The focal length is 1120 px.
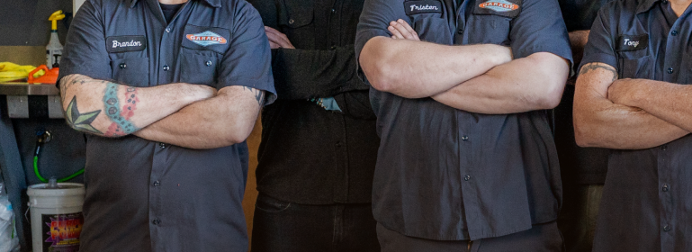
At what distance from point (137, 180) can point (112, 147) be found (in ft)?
0.34

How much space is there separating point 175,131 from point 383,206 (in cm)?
50

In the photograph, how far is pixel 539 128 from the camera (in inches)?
99.7

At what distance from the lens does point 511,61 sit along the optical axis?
2.46 m

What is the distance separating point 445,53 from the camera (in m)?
2.45

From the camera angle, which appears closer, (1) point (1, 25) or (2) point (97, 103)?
(2) point (97, 103)

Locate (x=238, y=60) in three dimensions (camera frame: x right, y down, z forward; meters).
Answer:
(-0.25, -0.15, 2.70)

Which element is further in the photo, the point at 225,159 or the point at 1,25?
the point at 1,25

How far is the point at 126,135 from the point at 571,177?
109cm

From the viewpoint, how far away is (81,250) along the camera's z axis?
284cm

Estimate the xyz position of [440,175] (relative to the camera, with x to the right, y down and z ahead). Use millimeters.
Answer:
(210, 109, 2484)

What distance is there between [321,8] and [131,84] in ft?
1.75

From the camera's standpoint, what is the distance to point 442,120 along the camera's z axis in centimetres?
250

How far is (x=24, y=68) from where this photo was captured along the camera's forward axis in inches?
249

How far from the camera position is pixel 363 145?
2885mm

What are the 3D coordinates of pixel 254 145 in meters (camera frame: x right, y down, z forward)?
(-0.45, 0.10, 5.79)

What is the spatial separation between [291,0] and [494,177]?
0.84 meters

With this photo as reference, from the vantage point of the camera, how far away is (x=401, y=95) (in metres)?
2.51

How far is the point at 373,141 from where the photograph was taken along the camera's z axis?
2.89 meters

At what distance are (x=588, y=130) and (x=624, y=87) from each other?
13 cm
